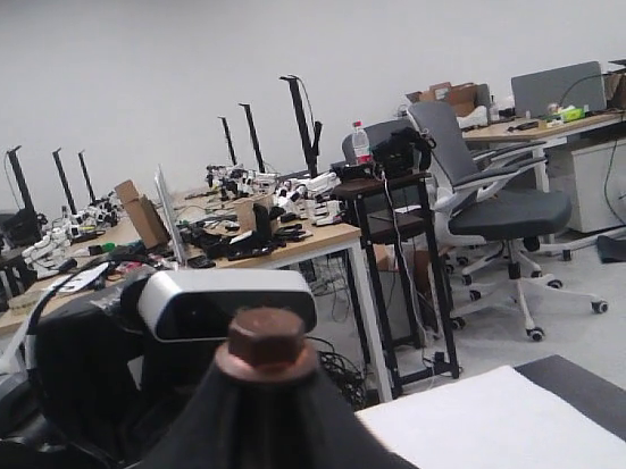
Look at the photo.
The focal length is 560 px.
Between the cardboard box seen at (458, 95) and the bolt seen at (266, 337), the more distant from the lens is the cardboard box.
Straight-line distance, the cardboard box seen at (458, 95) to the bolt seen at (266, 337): 4.4 m.
